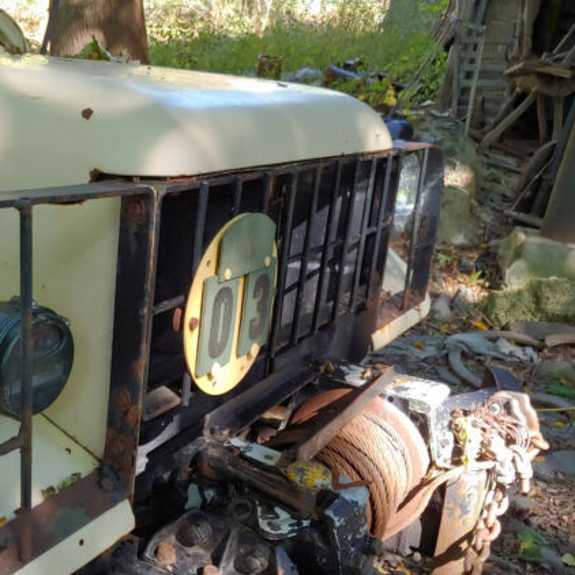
(1) What's the depth to the metal grille at (308, 251) in cm? Return JSON.
Solution: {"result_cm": 149}
(2) is the spot at pixel (187, 425) closer than 56 cm to the camera
Return JSON.
Solution: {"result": false}
(3) Say the depth of the spot at pixel (263, 474). (Unit: cm) Return JSON.
Solution: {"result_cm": 133}
